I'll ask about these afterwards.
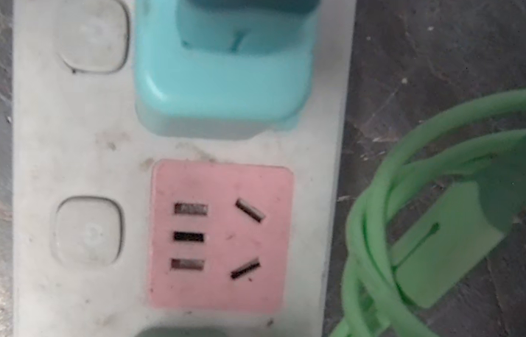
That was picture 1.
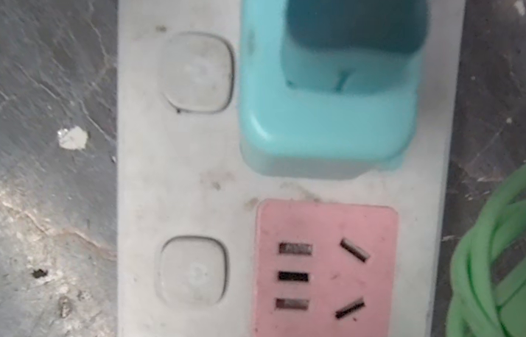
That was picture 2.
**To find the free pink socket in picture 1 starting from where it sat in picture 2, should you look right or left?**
Left.

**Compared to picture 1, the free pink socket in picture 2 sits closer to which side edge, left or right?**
Right.

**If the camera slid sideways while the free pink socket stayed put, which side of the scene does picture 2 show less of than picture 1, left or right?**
Right.

